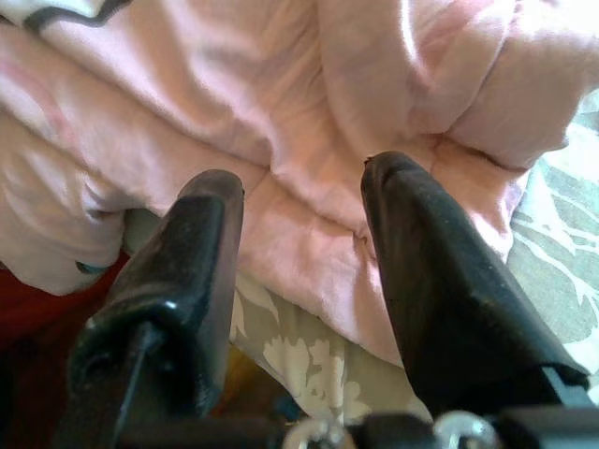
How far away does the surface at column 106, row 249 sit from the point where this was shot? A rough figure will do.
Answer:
0.24 m
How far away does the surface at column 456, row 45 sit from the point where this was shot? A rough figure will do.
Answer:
0.15 m
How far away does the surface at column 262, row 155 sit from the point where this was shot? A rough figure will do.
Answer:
0.19 m
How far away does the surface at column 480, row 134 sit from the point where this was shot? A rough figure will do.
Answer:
0.16 m
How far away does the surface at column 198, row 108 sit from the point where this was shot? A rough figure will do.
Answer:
0.19 m
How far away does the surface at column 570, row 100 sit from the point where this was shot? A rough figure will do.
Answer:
0.14 m
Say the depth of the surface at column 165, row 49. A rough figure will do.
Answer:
0.20 m
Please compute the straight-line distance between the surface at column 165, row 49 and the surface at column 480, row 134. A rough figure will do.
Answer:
0.16 m
